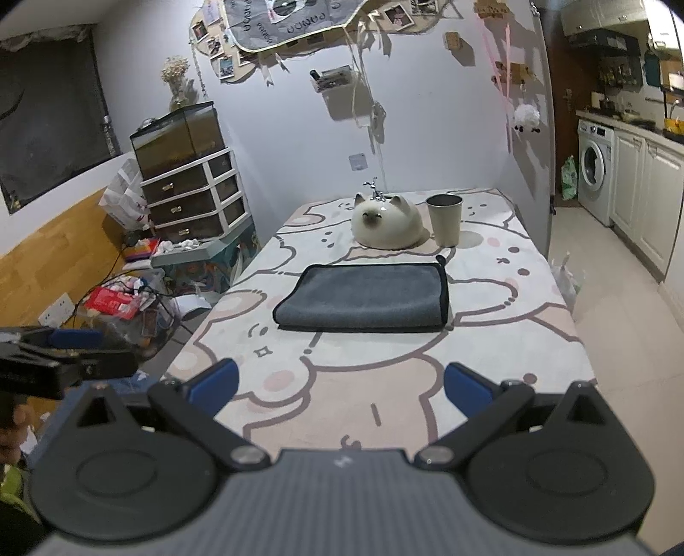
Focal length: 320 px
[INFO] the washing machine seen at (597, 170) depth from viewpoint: 184 centimeters
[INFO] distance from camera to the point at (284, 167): 110 centimeters
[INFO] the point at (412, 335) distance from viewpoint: 48 centimeters
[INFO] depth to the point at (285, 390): 44 centimeters
